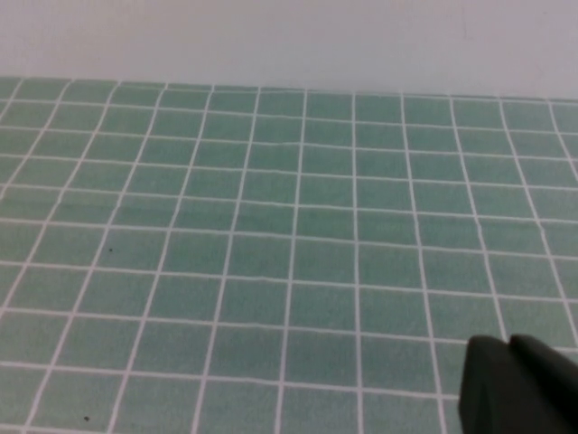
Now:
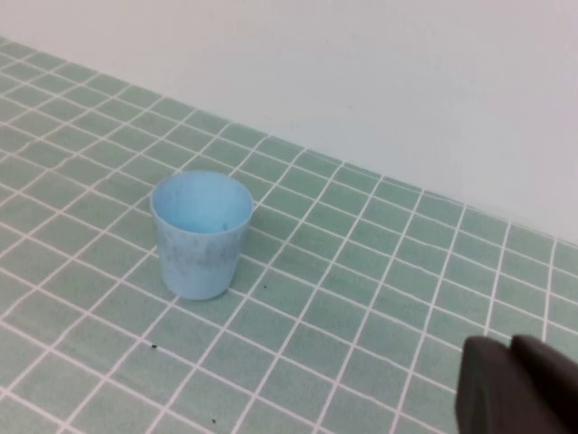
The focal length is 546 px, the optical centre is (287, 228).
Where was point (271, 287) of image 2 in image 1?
[117, 248]
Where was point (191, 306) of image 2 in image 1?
[28, 303]
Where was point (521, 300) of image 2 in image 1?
[382, 168]
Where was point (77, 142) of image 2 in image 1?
out of view
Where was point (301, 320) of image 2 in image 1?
[160, 272]
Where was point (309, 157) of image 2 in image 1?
[125, 90]
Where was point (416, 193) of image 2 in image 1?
[253, 94]
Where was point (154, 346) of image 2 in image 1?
out of view
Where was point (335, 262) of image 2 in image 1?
[183, 196]
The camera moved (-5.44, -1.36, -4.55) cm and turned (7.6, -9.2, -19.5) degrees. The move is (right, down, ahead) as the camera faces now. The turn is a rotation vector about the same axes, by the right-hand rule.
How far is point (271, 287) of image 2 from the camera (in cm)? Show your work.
Match in image 1: (117, 248)
Lens distortion: small
Corrected for the turn = (117, 248) rotated by (-7.6, 9.2, 19.5) degrees = (198, 276)
Parallax in x = 198 − 271 = -73 px
Pixels from centre = 198 − 287 = -89 px
Depth = (focal length × move right − pixels from centre × move ahead) / parallax = (546 × (-5.44) − (-89) × (-4.55)) / (-73) = (-2970.24 − 404.95) / (-73) = -3375.19 / (-73) = 46.2 cm
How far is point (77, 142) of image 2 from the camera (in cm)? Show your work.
Match in image 1: out of view, so can't triangulate
Estimated depth ≈ 58.5 cm
